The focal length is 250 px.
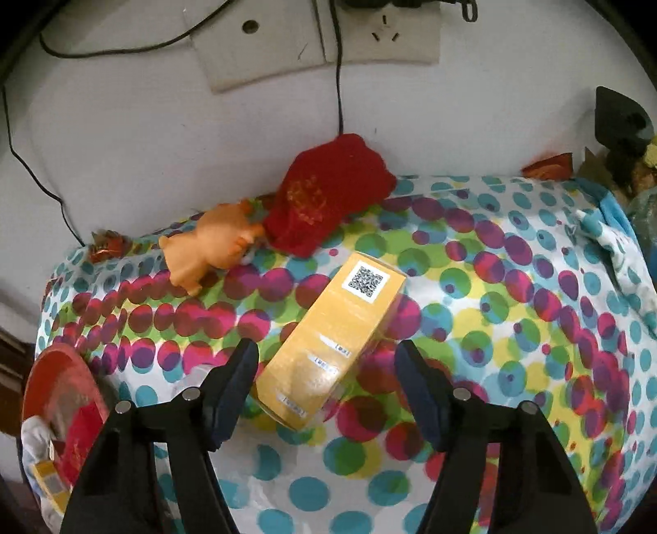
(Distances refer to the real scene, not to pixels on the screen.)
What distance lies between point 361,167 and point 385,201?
0.05 meters

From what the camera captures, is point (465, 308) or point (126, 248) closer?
point (465, 308)

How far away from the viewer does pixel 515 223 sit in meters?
0.18

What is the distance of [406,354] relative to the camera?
0.09m

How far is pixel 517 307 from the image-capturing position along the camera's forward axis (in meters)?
0.14

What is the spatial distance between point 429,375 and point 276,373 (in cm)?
5.9

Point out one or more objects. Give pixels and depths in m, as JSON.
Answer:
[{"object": "dotted cloth", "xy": [493, 329], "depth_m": 0.139}, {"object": "yellow box", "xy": [333, 343], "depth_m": 0.102}]

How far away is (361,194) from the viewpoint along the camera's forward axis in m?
0.17

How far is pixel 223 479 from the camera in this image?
0.370ft

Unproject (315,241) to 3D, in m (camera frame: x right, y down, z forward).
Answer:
(-0.008, -0.027, 0.176)

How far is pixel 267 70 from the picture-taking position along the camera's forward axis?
12.5 cm

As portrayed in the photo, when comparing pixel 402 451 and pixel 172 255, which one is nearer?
pixel 402 451

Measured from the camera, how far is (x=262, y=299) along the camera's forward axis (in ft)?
0.57

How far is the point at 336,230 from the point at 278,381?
0.427 feet

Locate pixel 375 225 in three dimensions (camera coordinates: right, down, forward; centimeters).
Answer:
(3.8, -4.2, 19.4)

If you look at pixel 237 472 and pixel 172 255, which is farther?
pixel 172 255

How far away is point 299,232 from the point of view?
163 millimetres

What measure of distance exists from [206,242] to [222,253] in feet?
0.05
